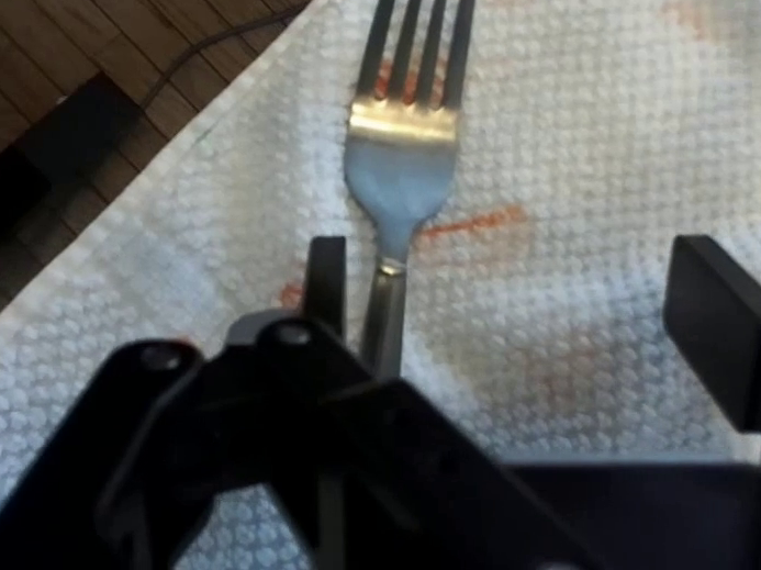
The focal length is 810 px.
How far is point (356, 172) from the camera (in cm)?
19.3
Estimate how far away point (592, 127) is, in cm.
20.1
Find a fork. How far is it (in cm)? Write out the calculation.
Pixel: (400, 140)
Edge pixels: (347, 124), (456, 138)
Size in the image = sqrt((456 - 347)**2 + (138 - 124)**2) = 110 px
True size ~ 2.7 cm
Depth = focal length * true size / size in the image = 810 * 2.7 / 110 = 19.9 cm
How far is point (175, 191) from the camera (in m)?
0.192
